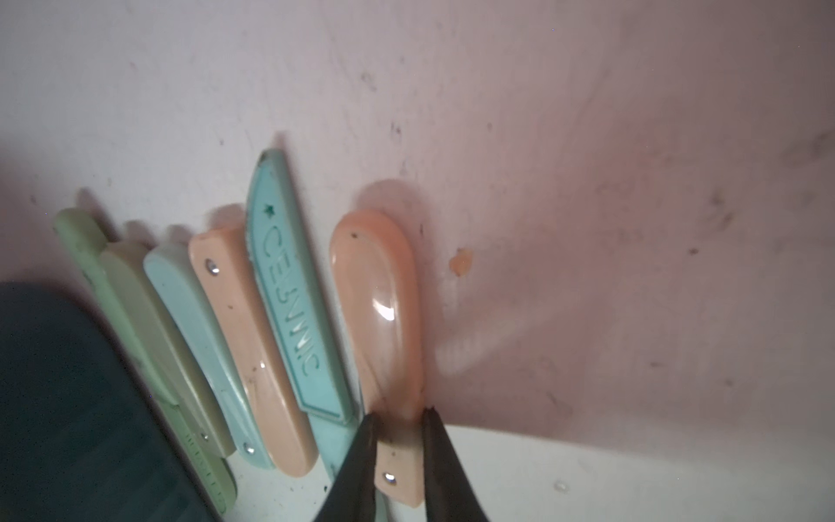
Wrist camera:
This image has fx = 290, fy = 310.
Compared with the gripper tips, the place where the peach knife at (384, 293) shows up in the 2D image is higher.
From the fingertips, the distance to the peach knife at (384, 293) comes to 1.8 inches.
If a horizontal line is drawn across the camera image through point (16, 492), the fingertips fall above it.
